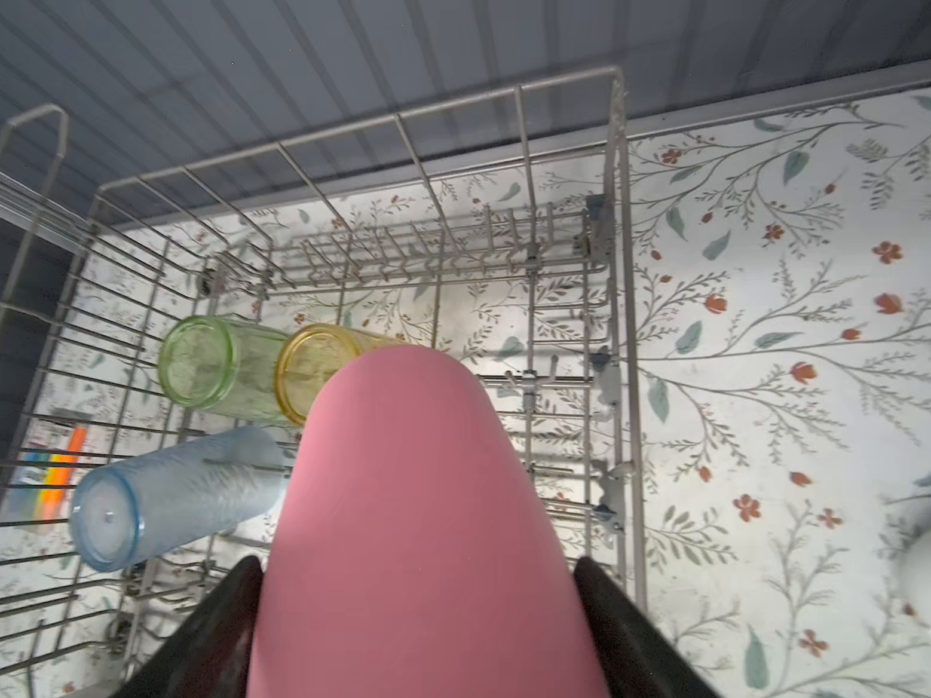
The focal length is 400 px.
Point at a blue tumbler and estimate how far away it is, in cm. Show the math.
Pixel: (151, 501)
Endpoints: (161, 449), (192, 541)
Apparent size = sqrt((192 - 161)^2 + (541 - 449)^2) = 97 px
Real size: about 7.0 cm
Depth = focal length * real size / apparent size = 400 * 7.0 / 97 = 28.9 cm
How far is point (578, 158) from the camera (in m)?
0.42
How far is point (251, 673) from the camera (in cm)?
7.4
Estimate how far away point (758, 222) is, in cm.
34.3
